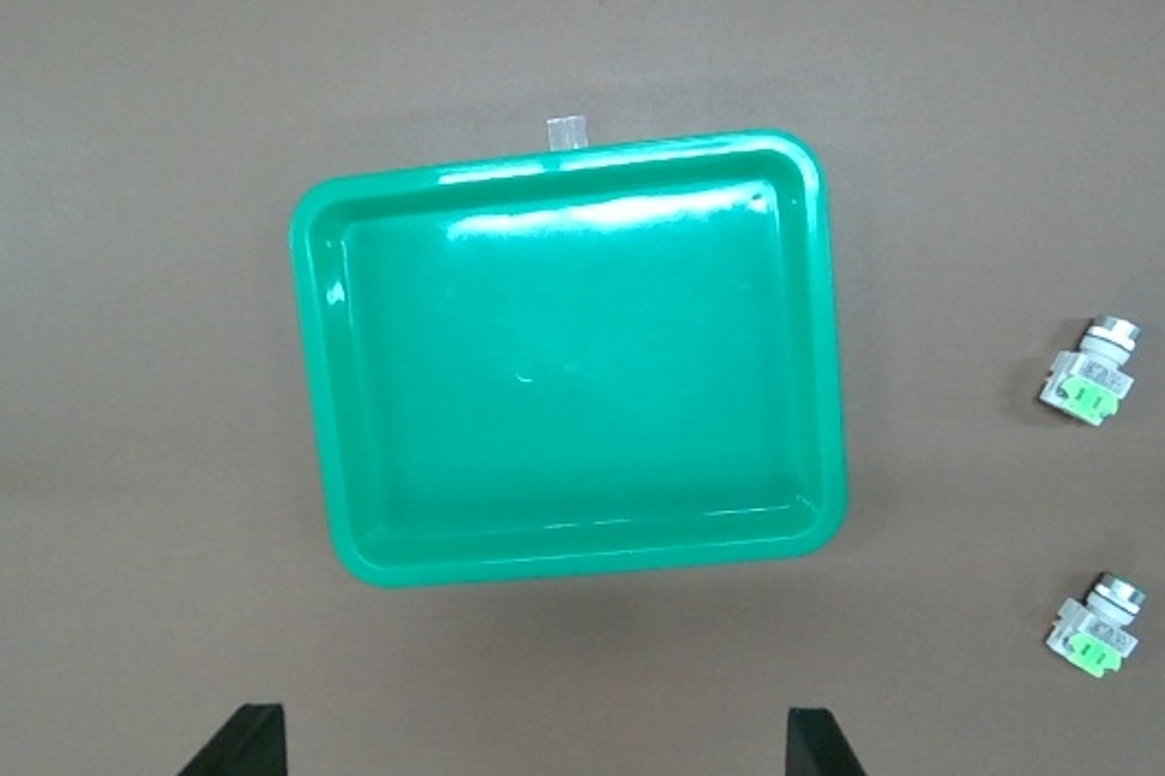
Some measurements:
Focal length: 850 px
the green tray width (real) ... 332 mm
